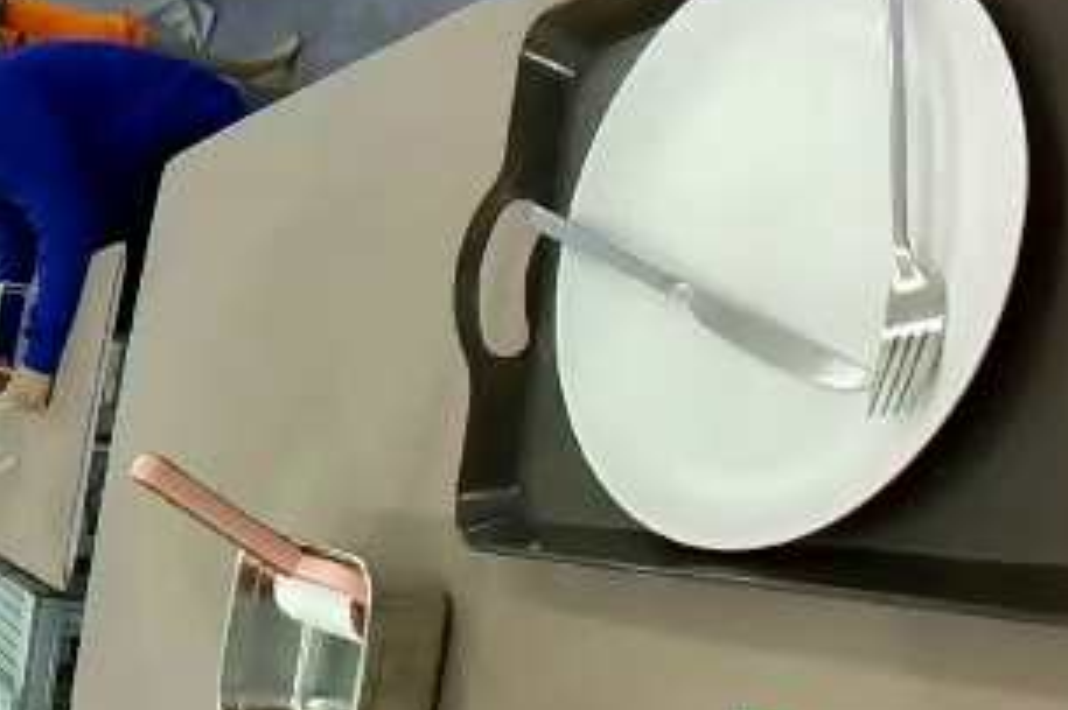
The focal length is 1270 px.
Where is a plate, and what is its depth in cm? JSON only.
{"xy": [740, 159], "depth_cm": 53.0}
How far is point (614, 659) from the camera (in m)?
0.560
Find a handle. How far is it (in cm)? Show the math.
Position in the image: (281, 554)
Edge pixels: (134, 458), (300, 569)
Span in pixels = √((300 − 134)² + (569 − 458)²) = 200 px
True span ≈ 11.2 cm
Depth = focal length × true span / span in pixels = 1270 × 11.2 / 200 = 71.1 cm
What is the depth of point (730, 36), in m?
0.535
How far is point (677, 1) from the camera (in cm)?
58.6
